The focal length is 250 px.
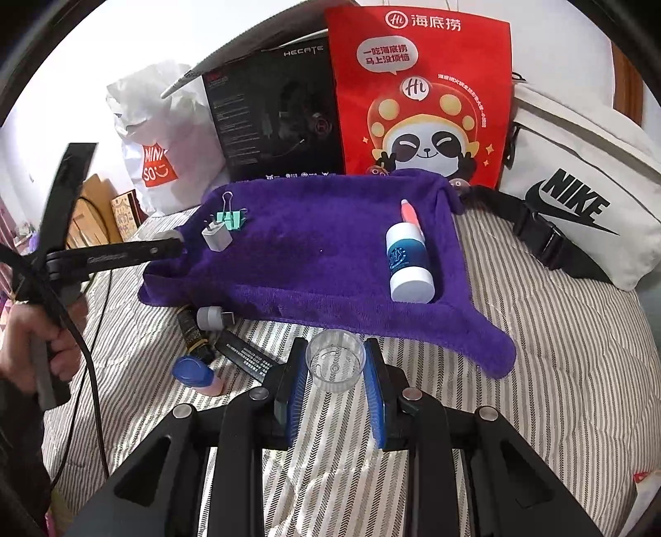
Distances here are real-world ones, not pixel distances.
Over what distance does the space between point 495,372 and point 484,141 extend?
281 mm

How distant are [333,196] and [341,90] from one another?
148mm

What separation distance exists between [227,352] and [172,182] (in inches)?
13.09

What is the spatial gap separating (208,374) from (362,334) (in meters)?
0.12

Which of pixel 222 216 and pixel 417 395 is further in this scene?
pixel 222 216

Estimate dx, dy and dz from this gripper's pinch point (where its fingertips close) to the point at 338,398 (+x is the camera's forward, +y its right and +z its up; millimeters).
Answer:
(39, 1, -48)

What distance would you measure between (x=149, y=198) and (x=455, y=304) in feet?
1.71

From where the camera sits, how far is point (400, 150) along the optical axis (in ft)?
0.97

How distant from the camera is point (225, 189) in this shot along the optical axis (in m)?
0.36

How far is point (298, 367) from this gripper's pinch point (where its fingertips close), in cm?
4.1

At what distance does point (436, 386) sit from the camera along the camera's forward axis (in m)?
0.16

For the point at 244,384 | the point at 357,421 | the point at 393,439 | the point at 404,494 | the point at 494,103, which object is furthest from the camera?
the point at 494,103

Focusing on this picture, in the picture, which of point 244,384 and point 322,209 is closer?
point 244,384

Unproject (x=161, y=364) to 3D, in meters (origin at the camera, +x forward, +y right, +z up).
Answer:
(0.199, -0.172, -0.083)

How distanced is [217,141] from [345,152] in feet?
0.76

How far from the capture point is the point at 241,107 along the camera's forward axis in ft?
0.99

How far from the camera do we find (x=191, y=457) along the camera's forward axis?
4.8 cm

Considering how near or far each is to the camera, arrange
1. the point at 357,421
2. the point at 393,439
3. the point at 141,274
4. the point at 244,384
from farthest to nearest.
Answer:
the point at 141,274 → the point at 244,384 → the point at 357,421 → the point at 393,439

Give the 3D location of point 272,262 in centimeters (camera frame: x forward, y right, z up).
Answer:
(27.0, -6.9, 2.0)

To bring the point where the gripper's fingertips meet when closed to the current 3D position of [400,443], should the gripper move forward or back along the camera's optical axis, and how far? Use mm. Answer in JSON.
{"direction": "back", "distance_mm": 68}

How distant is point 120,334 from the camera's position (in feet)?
0.75

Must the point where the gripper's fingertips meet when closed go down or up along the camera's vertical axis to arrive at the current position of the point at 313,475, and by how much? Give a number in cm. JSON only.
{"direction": "down", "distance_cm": 9.1}

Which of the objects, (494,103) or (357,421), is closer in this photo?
(357,421)

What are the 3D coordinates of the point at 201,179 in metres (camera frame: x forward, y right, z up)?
(0.379, -0.238, 0.179)

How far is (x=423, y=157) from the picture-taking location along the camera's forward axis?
0.29 meters

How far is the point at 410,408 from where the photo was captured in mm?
69

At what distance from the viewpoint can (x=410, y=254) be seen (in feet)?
0.66
